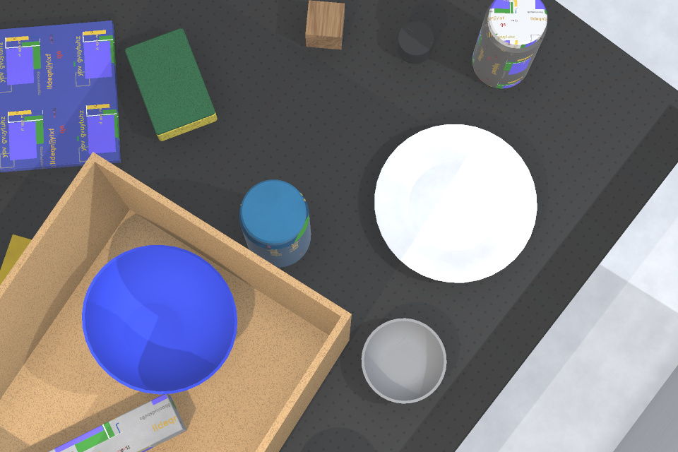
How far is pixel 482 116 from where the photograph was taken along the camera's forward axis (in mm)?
1485

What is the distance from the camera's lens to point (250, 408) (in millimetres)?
1412

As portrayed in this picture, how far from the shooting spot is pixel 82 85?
147.9 cm

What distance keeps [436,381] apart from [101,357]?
0.365 m

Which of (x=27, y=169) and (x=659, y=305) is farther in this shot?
(x=659, y=305)

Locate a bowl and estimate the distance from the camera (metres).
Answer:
(404,361), 1.423 metres

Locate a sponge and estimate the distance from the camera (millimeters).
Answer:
[171, 84], 1457 millimeters

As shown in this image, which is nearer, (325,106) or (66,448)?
(66,448)

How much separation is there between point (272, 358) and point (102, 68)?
1.288 feet

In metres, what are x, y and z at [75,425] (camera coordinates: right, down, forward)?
(-0.292, 0.221, 1.408)

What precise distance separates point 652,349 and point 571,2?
0.654 m

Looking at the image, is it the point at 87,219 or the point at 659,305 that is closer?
the point at 87,219

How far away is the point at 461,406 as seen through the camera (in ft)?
4.648

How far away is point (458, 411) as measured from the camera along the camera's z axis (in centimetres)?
141.5

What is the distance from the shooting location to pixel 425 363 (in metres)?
1.421

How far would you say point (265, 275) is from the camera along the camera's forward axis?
4.167 ft

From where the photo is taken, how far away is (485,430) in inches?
86.37

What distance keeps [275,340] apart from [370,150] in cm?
24.7

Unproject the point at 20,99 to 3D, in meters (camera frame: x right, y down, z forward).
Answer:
(-0.369, -0.146, 1.475)
